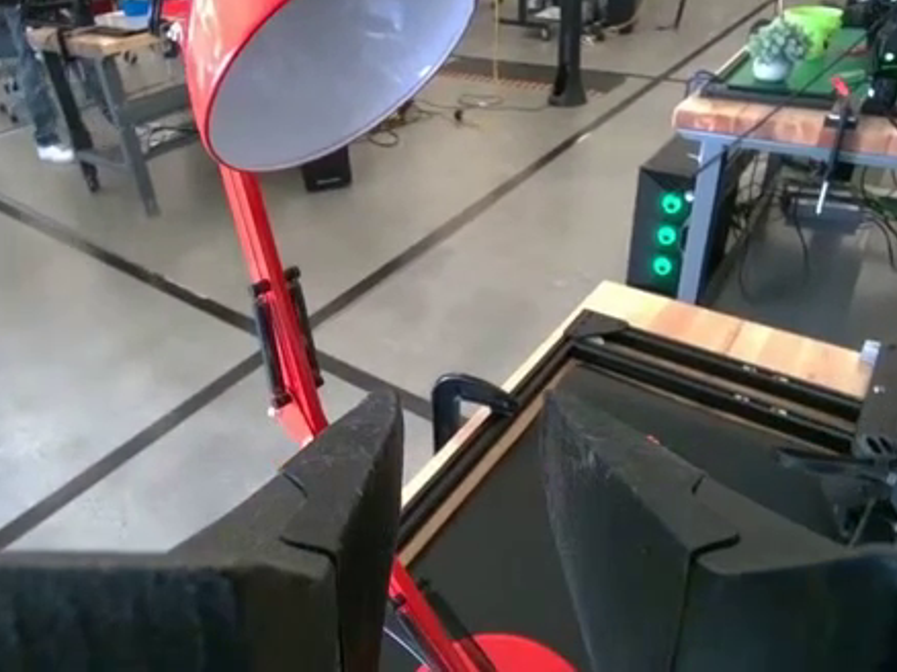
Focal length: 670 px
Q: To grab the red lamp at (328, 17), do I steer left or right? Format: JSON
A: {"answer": "left"}
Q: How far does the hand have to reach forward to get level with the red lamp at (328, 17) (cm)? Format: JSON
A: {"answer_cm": 18.0}
